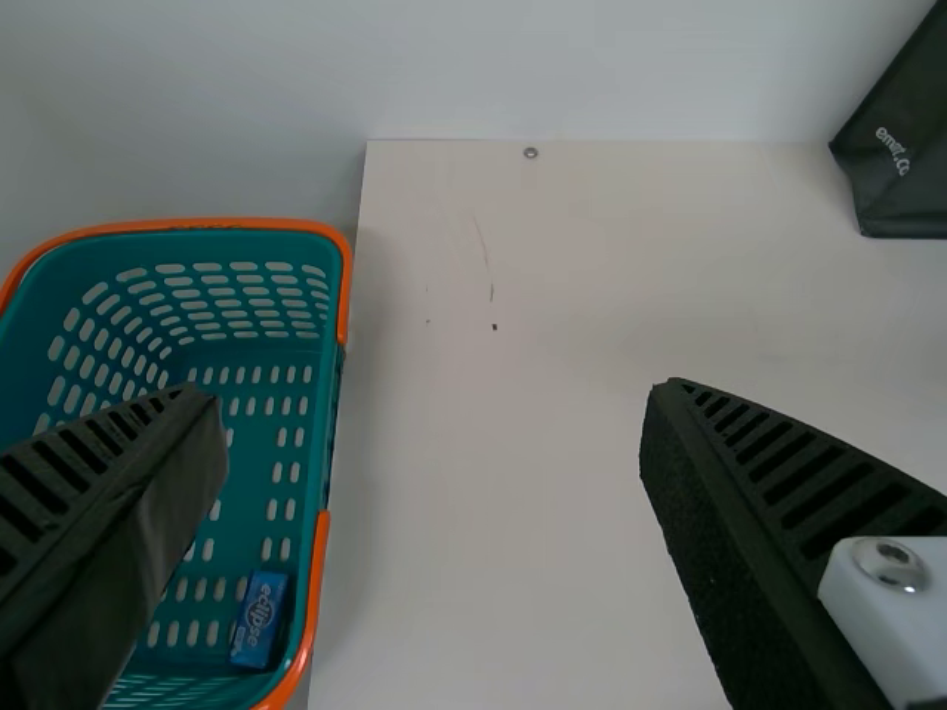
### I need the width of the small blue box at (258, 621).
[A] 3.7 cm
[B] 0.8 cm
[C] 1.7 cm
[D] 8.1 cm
A

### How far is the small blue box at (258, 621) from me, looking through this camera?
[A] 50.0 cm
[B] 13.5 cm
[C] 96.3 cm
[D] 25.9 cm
A

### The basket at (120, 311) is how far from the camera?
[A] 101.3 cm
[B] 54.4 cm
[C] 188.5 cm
B

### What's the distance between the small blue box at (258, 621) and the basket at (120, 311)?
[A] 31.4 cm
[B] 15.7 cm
A

